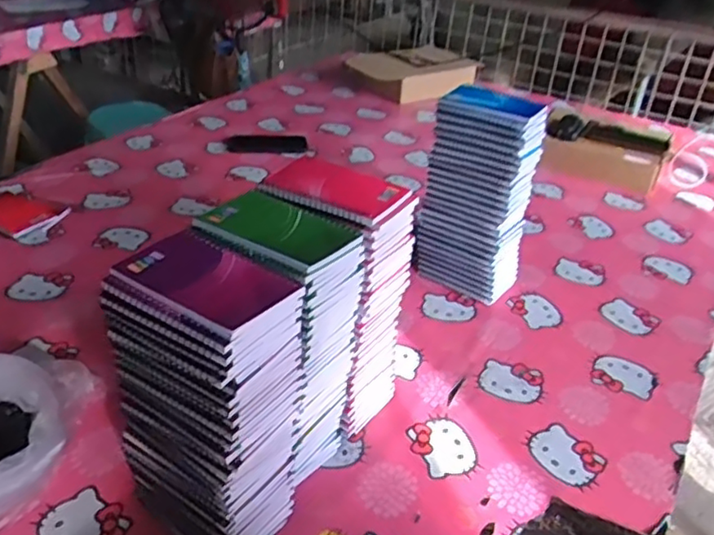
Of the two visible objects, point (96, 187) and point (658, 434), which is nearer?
point (658, 434)

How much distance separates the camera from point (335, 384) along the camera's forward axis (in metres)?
0.659

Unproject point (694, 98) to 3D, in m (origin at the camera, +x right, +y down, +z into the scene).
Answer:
(1.028, -0.517, 1.982)

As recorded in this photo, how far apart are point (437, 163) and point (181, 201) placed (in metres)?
0.523

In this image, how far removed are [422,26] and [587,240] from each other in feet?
3.824

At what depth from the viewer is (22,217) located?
3.711ft

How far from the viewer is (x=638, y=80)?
203.5 cm

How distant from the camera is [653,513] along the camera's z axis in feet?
2.287

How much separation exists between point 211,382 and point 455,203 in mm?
570

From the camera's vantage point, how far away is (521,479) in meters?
0.722

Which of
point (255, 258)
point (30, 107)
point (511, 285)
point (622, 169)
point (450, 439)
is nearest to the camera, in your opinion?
point (255, 258)

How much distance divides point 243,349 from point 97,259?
66.1 cm

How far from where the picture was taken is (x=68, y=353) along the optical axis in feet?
2.783

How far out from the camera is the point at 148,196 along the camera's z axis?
122.9 centimetres

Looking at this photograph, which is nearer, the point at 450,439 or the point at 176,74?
the point at 450,439

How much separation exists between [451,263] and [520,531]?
43.4cm

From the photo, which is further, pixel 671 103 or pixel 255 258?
pixel 671 103

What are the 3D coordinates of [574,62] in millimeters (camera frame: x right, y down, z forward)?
(645, -610, 1930)

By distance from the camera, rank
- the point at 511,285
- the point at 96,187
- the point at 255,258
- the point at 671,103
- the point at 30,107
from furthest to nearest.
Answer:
the point at 30,107 → the point at 671,103 → the point at 96,187 → the point at 511,285 → the point at 255,258

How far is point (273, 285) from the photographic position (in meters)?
0.501

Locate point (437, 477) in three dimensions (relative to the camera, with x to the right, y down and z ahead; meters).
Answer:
(0.089, 0.232, 0.718)

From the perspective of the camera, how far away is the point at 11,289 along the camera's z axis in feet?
3.142

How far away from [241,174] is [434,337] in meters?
0.616
